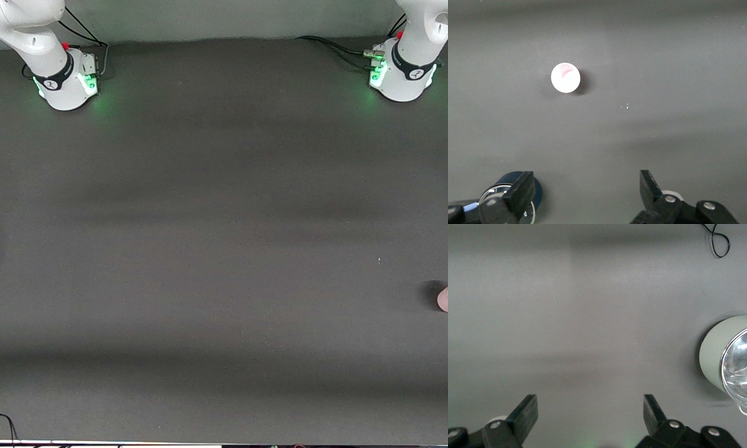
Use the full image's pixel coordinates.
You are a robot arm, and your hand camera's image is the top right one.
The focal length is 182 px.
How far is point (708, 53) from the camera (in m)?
0.533
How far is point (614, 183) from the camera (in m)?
0.611
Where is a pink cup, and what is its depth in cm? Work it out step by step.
Pixel: (565, 77)
Endpoints: (565, 62), (565, 93)
Size in the image = 93 - 62 = 31 px
Actual size ≈ 8.0 cm
Depth = focal length · actual size / size in the image = 182 · 8.0 / 31 = 47.0 cm
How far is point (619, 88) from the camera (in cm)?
55.6
